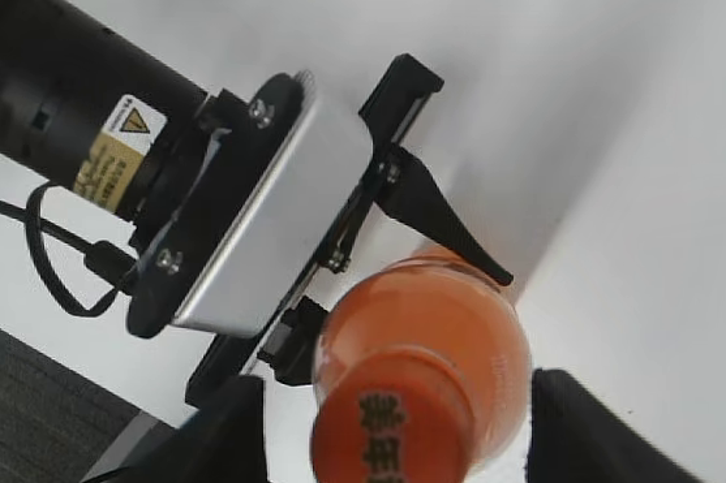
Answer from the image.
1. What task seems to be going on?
Handing a bottle between two grippers.
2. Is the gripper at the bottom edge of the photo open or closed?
It is open, with its two dark fingers set apart.
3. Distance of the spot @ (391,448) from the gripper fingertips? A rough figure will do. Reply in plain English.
Approximately 10 millimetres.
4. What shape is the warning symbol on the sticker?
A triangle.
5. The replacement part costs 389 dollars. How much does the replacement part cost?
389 dollars.
